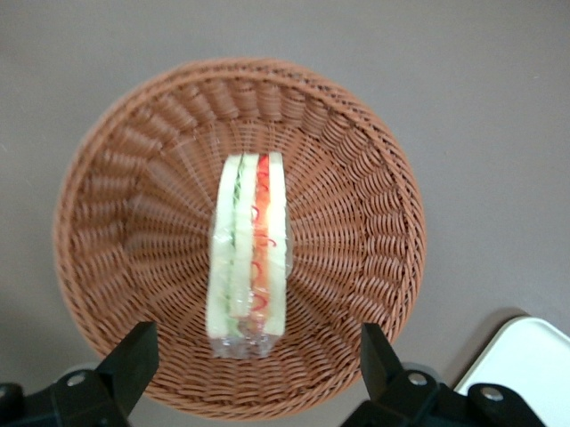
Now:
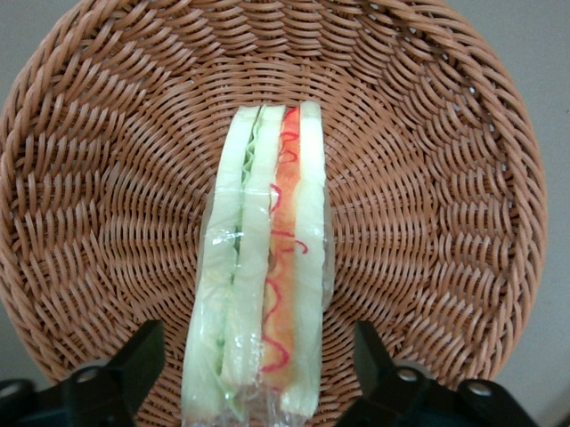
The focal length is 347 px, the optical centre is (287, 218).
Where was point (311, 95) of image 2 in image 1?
[276, 146]
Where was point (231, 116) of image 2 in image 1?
[222, 161]
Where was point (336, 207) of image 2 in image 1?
[295, 221]
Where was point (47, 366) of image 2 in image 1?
[94, 340]
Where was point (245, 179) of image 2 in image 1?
[235, 203]
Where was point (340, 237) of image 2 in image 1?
[299, 241]
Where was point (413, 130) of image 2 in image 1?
[345, 167]
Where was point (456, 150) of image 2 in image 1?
[371, 181]
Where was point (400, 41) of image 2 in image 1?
[329, 115]
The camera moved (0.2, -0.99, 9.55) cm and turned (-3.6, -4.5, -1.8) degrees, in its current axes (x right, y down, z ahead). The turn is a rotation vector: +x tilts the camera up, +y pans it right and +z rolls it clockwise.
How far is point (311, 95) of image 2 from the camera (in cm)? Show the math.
Same point in image 1: (276, 146)
Lens distortion: small
Corrected for the turn = (276, 146) rotated by (3.6, 4.5, 1.8) degrees = (306, 123)
Shift in y = 123 − 95 = 28 px
Pixels from centre = 123 − 218 = -95 px
Depth = (focal length × move down − pixels from centre × move ahead) / shift = (347 × (-0.99) − (-95) × 9.55) / 28 = (-343.53 − (-907.25)) / 28 = 563.72 / 28 = 20.1 cm
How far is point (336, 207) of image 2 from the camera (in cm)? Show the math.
Same point in image 1: (295, 221)
Lens distortion: small
Corrected for the turn = (295, 221) rotated by (3.6, 4.5, 1.8) degrees = (323, 200)
Shift in x = 323 − 336 = -13 px
Pixels from centre = 323 − 287 = 36 px
Depth = (focal length × move right − pixels from centre × move ahead) / shift = (347 × 0.2 − 36 × 9.55) / (-13) = (69.4 − 343.8) / (-13) = -274.4 / (-13) = 21.1 cm
